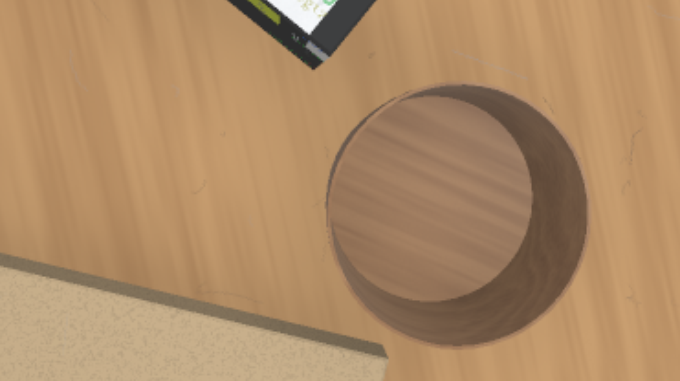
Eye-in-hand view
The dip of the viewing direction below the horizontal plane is 83 deg.
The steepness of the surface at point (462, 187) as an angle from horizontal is 0 deg.
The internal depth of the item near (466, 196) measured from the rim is 1.9 in.
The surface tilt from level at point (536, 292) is 87 deg.
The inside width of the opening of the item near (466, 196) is 2.9 in.
